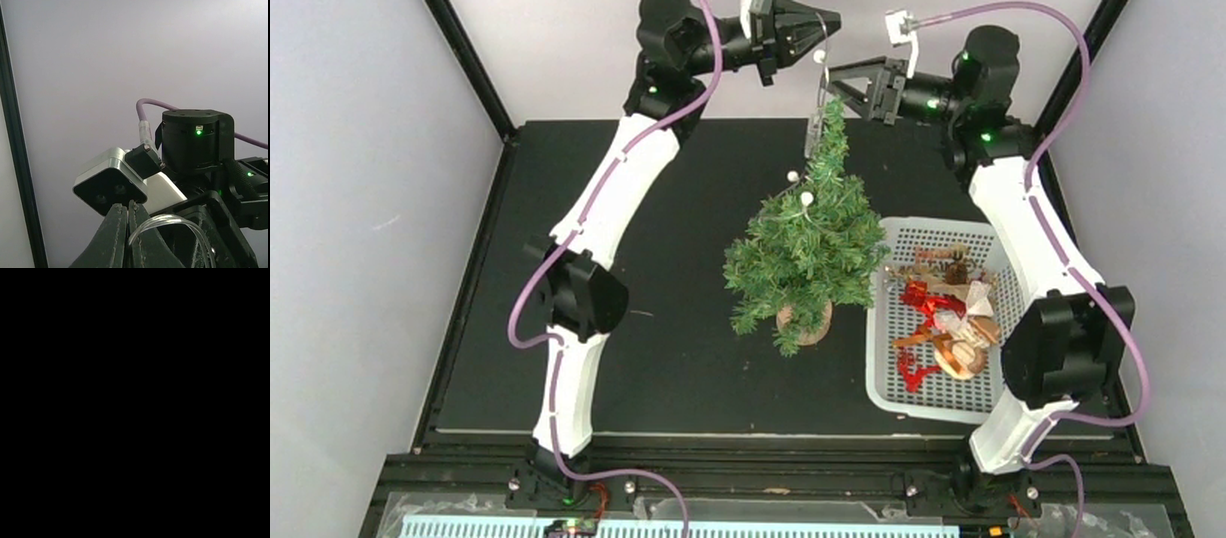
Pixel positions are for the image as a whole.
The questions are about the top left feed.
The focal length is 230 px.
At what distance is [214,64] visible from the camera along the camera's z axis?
0.599 meters

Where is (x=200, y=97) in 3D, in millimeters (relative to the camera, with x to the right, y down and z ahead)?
(176, -97, 617)

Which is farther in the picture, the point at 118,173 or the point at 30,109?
the point at 30,109

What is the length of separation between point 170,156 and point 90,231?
22.76 inches

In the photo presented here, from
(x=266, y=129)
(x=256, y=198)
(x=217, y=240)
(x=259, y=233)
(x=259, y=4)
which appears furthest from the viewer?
(x=259, y=233)

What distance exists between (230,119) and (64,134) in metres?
0.505

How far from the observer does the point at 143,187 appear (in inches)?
6.58

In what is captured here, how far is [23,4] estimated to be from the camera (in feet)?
1.878

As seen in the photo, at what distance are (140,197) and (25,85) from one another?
22.38 inches

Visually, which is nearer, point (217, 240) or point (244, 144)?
point (217, 240)

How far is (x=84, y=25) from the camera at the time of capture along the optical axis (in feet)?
1.908

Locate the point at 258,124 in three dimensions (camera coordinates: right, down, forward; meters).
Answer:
(0.336, -0.026, 0.631)

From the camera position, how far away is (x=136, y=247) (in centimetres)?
6.1

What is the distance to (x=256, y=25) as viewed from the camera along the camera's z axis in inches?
22.75

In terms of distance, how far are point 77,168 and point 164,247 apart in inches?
24.94

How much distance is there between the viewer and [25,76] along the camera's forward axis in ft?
2.003

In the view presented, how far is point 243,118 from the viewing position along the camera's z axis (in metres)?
0.628
